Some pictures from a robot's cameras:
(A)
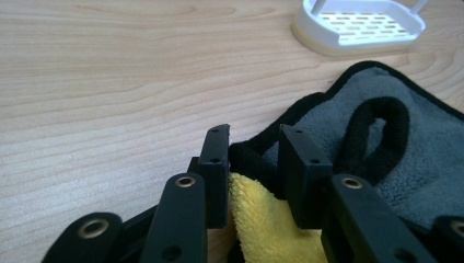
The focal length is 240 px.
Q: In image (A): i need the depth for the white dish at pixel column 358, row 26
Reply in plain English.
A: 25.9 cm or so.
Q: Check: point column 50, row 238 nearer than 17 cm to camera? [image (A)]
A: Yep.
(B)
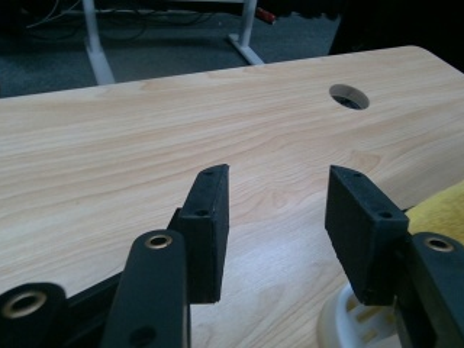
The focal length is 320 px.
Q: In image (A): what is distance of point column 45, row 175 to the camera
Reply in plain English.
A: Close to 11.5 cm.
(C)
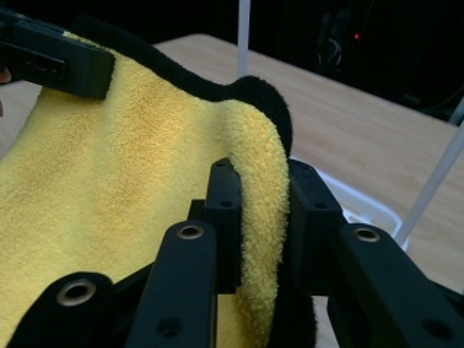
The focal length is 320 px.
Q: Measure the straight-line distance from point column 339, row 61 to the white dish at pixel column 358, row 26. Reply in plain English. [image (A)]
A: Somewhere around 6.1 cm.
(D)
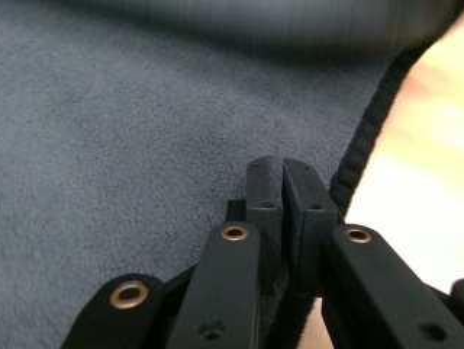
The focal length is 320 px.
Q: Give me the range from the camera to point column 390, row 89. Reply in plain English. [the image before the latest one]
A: Its depth is about 151.1 cm.
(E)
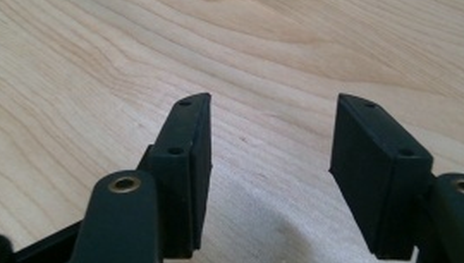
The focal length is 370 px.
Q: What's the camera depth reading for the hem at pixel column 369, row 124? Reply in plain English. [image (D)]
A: 13.9 cm from the camera.
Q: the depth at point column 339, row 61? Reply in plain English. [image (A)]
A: I'd estimate 23.4 cm.
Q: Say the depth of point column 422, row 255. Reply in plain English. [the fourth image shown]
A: It's about 11.8 cm away.
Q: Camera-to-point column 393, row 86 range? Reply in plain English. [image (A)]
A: The depth is 19.9 cm.
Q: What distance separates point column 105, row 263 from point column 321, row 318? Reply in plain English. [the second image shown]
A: The distance is about 13.1 cm.
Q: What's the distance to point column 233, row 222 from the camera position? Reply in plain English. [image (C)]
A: 7.2 cm or so.
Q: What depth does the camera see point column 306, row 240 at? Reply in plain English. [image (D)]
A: Somewhere near 7.8 cm.
